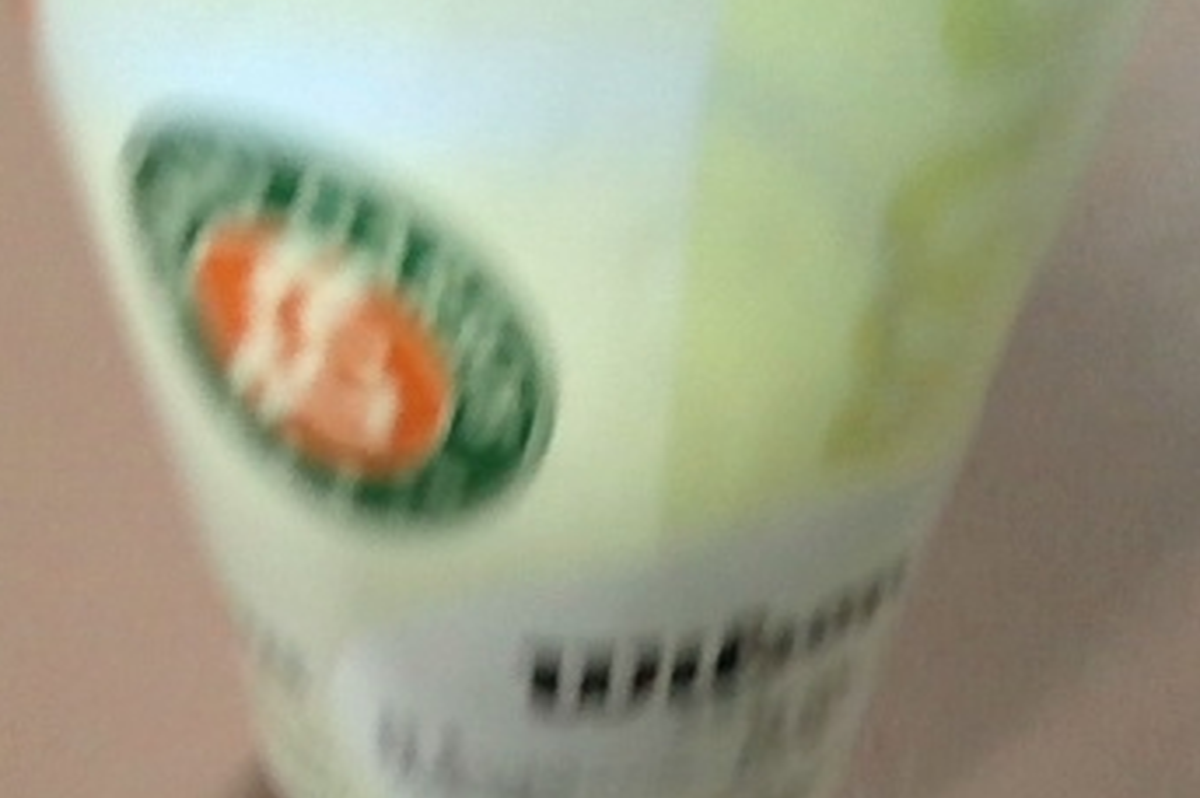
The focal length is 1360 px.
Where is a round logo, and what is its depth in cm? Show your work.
Location: (362, 351)
Endpoints: (128, 161), (519, 474)
Size in pixels = sqrt((519 - 128)^2 + (474 - 161)^2) = 501 px
Physical size: about 2.9 cm
Distance = focal length * physical size / size in pixels = 1360 * 2.9 / 501 = 7.9 cm
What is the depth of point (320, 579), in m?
0.101
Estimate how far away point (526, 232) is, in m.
0.071
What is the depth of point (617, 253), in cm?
7.3
